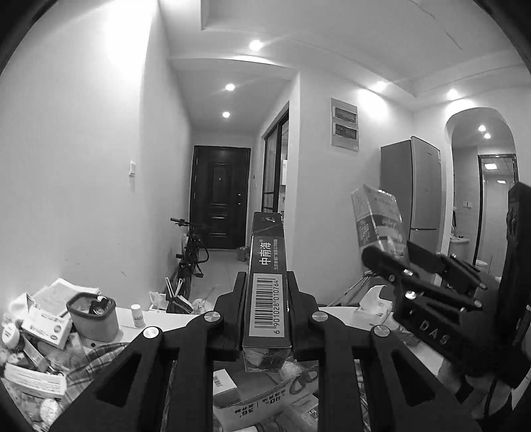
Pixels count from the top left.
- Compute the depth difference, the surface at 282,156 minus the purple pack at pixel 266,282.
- 251 centimetres
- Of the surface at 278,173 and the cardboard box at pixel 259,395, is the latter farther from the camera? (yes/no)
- No
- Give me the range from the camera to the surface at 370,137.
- 177 centimetres
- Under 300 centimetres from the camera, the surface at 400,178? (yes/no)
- Yes
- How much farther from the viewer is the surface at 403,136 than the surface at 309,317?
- 180 centimetres
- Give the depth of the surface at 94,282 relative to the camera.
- 70 centimetres
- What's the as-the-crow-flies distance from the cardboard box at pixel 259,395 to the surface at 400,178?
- 197 centimetres
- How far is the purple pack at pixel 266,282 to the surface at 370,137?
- 219 centimetres
